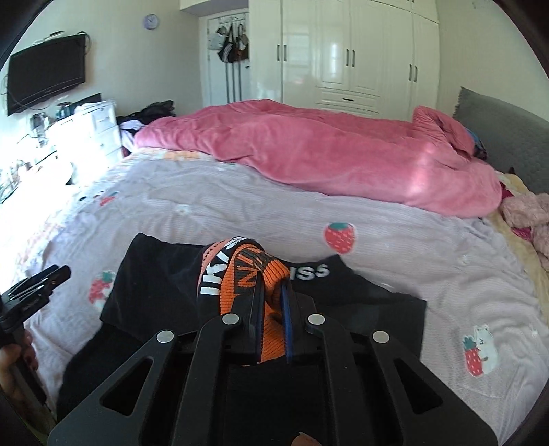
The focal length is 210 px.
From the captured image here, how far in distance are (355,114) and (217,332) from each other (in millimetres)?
2692

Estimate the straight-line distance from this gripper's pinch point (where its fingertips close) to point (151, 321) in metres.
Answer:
0.18

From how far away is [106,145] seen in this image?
115.2cm

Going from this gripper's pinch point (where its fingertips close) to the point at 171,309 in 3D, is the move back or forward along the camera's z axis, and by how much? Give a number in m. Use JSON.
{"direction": "forward", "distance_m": 0.091}

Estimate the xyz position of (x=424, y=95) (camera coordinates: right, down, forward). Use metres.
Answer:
(1.872, -1.599, 1.706)

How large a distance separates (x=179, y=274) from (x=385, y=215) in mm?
384

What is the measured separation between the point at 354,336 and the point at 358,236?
1.000ft

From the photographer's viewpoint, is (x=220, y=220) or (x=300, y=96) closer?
(x=220, y=220)

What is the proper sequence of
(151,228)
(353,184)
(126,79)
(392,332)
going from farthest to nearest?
1. (126,79)
2. (353,184)
3. (151,228)
4. (392,332)

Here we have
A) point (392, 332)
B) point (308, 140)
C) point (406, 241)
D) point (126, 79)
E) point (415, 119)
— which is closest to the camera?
point (392, 332)

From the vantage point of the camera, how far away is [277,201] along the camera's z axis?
0.43 metres

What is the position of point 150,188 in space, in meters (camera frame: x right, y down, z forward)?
(-0.319, -0.096, 0.477)

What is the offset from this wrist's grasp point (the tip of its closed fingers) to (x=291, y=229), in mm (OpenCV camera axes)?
(31, -29, 238)

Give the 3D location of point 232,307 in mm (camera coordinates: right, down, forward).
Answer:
(-17, 35, 86)

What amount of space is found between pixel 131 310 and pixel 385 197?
0.50 m

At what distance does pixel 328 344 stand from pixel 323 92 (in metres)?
2.65

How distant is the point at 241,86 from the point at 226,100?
13.84 inches

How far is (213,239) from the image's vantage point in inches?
13.63

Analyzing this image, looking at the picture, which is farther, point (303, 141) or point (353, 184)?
point (303, 141)

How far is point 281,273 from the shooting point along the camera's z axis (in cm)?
11.0

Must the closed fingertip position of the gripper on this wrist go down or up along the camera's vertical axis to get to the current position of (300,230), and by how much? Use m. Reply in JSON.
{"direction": "up", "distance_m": 0.029}

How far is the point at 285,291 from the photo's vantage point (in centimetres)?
9.4

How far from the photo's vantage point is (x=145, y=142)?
803 mm

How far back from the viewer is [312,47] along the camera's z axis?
1738 mm

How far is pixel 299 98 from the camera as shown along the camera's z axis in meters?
2.19

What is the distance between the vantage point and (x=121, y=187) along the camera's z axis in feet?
1.63

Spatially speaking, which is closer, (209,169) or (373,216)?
(373,216)
